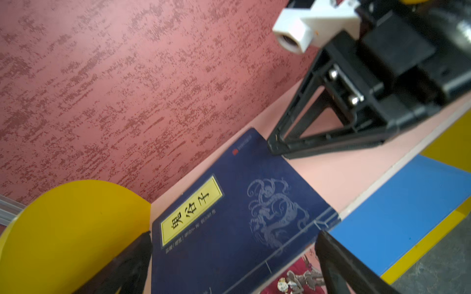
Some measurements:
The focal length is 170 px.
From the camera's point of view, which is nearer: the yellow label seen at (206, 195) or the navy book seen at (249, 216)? the navy book
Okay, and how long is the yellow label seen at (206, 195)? 9.6cm
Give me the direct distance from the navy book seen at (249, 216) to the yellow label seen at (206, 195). 6.5cm
